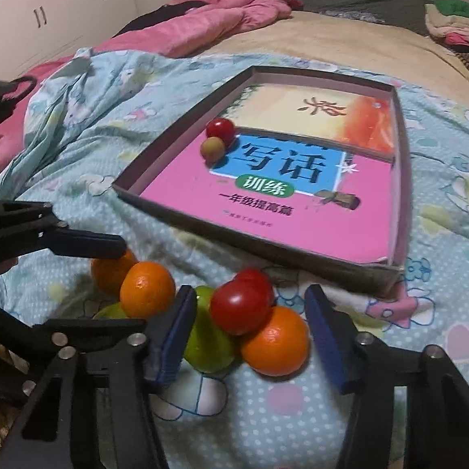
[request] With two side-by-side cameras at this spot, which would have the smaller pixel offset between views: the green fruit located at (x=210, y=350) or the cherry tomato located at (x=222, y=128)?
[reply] the cherry tomato
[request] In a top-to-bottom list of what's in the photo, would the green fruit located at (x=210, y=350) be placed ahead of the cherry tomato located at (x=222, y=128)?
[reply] no
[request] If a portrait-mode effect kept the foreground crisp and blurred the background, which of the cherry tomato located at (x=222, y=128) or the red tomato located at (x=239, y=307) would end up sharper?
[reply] the red tomato
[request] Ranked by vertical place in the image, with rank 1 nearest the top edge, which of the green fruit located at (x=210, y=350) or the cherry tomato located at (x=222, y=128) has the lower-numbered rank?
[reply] the cherry tomato
